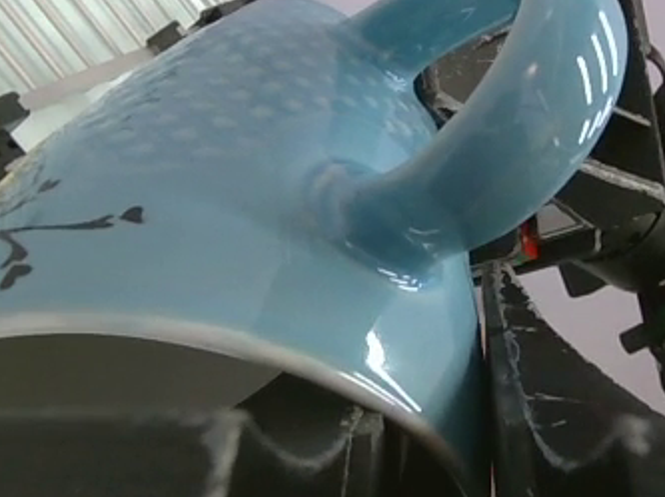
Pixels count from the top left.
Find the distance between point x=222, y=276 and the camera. approximately 8.6 cm
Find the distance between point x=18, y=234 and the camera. approximately 9.4 cm
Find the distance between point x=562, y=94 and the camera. approximately 8.4 cm
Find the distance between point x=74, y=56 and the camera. approximately 47.4 cm
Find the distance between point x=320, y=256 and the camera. approximately 9.2 cm
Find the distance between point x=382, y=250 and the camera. approximately 9.4 cm
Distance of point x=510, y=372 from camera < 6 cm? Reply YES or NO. NO
